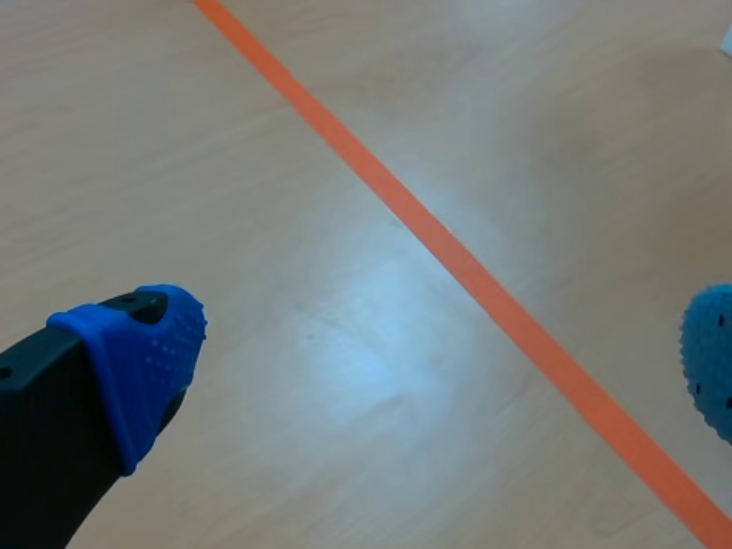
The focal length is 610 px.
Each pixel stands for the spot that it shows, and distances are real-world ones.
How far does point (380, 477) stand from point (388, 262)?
0.130 meters

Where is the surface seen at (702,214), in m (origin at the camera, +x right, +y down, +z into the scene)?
(0.223, -0.040, 0.390)

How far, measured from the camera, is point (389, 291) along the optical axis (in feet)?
1.163

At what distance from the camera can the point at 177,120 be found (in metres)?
0.441

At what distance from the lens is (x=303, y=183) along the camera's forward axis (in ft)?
1.328

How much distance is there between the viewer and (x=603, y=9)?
0.528 metres

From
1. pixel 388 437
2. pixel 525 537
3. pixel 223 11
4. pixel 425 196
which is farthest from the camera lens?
pixel 223 11

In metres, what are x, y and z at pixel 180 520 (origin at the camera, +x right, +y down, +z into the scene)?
(-0.086, 0.115, 0.282)

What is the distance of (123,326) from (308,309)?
0.257 m

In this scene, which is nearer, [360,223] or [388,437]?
[388,437]

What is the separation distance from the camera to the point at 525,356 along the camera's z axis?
0.329 m

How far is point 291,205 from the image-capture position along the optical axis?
394mm

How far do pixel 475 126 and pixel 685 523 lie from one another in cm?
28.7

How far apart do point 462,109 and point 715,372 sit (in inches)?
14.99

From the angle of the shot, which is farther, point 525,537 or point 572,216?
point 572,216

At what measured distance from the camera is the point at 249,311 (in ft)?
1.142

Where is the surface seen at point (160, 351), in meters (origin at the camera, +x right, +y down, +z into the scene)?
(-0.033, 0.013, 0.099)

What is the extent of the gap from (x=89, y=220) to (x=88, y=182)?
0.111 feet

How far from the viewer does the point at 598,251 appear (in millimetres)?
371

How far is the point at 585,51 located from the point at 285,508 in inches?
16.65

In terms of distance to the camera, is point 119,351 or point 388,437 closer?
point 119,351

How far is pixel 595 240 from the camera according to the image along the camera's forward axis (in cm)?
37.6

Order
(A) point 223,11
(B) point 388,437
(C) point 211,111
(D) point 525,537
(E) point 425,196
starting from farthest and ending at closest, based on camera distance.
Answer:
(A) point 223,11 → (C) point 211,111 → (E) point 425,196 → (B) point 388,437 → (D) point 525,537
